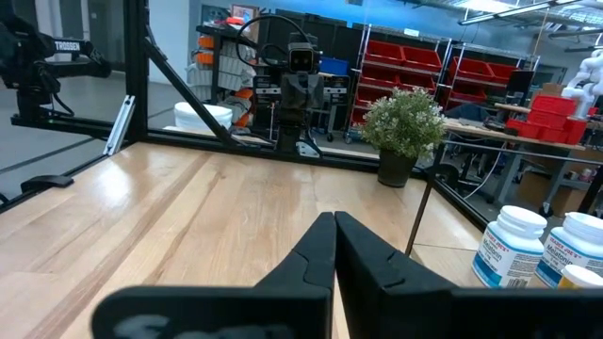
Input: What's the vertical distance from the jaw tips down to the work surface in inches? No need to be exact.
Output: 8
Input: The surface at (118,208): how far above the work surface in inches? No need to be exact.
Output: 0
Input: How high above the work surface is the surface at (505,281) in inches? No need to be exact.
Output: 3
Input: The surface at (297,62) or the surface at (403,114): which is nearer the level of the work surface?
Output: surface at (403,114)
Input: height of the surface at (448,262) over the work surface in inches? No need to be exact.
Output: 2
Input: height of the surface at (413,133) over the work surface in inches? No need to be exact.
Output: 5
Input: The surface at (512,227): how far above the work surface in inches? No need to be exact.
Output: 5
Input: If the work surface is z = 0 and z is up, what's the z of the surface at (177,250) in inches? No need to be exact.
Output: 0
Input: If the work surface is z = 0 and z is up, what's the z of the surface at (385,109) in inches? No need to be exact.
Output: 7
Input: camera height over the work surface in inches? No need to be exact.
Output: 10
